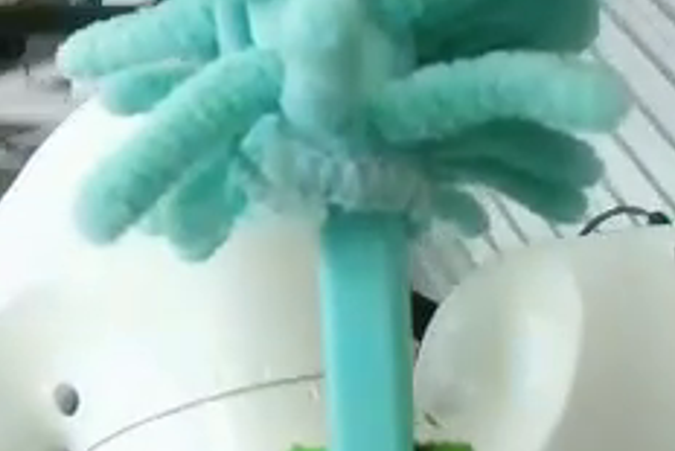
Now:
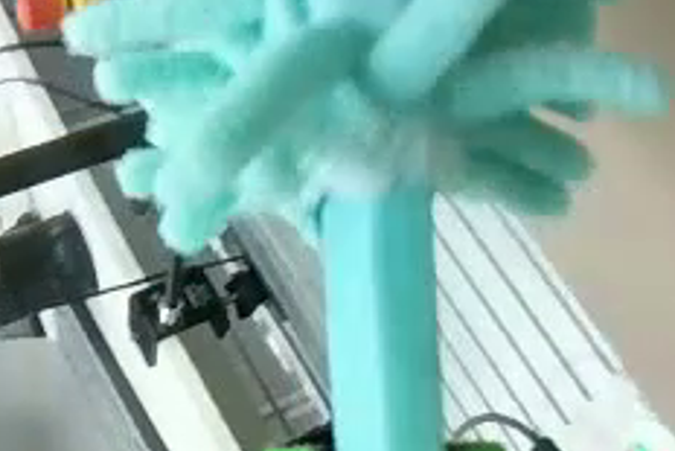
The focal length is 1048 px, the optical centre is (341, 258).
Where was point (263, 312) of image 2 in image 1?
hidden
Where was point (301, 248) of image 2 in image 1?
hidden
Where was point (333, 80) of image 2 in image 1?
moved
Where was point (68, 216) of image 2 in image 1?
hidden
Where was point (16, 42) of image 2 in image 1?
hidden
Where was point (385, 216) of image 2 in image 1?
moved
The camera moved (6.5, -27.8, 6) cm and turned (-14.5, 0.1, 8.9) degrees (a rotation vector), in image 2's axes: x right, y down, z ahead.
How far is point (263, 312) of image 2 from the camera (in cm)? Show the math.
In image 1: hidden, so can't triangulate
Estimated depth ≈ 85.5 cm
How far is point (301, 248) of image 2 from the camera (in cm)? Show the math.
In image 1: hidden, so can't triangulate
Estimated depth ≈ 75.7 cm
